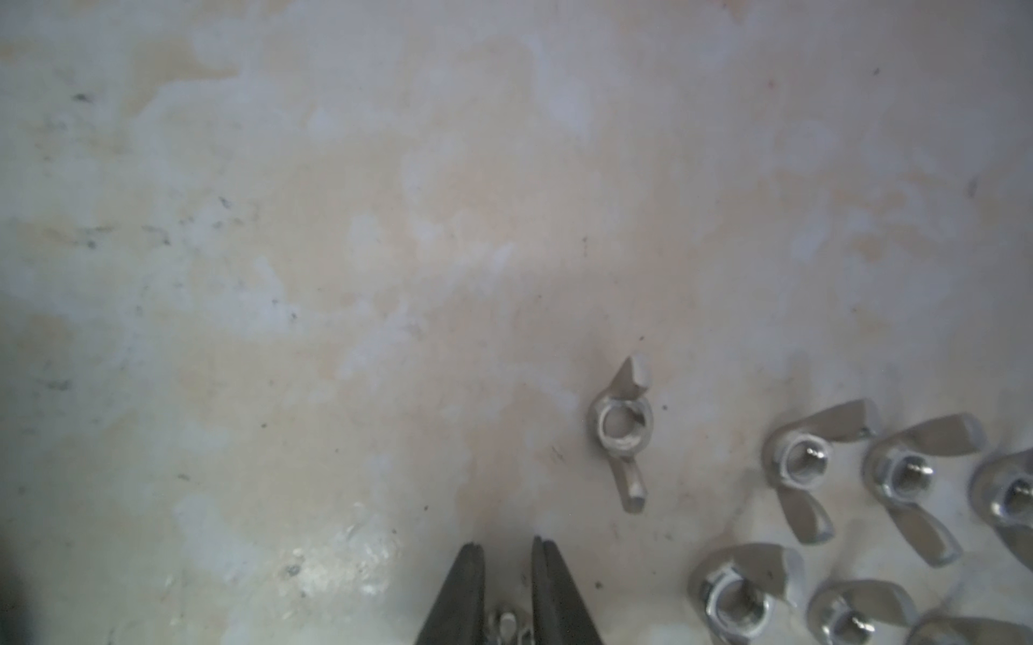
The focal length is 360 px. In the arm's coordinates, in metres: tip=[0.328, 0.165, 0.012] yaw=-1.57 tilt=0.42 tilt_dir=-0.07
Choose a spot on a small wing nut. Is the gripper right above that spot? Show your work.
Small wing nut: at (507, 625)
Spot straight below the gripper: (529, 544)
Gap right in the image ≈ -0.006 m
Gap up in the image ≈ -0.018 m
Image right, in the arm's axes = (cos(yaw), sin(yaw)) = (cos(-1.57), sin(-1.57)) = (0.001, -1.000)
Image up, in the arm's axes = (-sin(yaw), cos(yaw)) = (1.000, 0.001)
Move = gap right · image right + gap up · image up = -0.006 · (0.001, -1.000) + (-0.018) · (1.000, 0.001) = (-0.018, 0.006) m
Target = tip + move = (0.328, 0.165) + (-0.018, 0.006) = (0.310, 0.171) m
Distance to move = √((-0.018)² + 0.006²) = 0.019 m
Lined up (within 0.02 m)? 0.019 < 0.02, so yes
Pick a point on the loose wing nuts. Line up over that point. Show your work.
Loose wing nuts: at (810, 457)
Spot straight below the gripper: (529, 544)
Gap right in the image ≈ 0.072 m
Gap up in the image ≈ 0.022 m
Image right, in the arm's axes = (cos(yaw), sin(yaw)) = (cos(-1.57), sin(-1.57)) = (0.001, -1.000)
Image up, in the arm's axes = (-sin(yaw), cos(yaw)) = (1.000, 0.001)
Move = gap right · image right + gap up · image up = 0.072 · (0.001, -1.000) + 0.022 · (1.000, 0.001) = (0.022, -0.072) m
Target = tip + move = (0.328, 0.165) + (0.022, -0.072) = (0.350, 0.093) m
Distance to move = √(0.022² + (-0.072)²) = 0.075 m
Already lined up (within 0.02 m)? 0.075 ≥ 0.02, so no
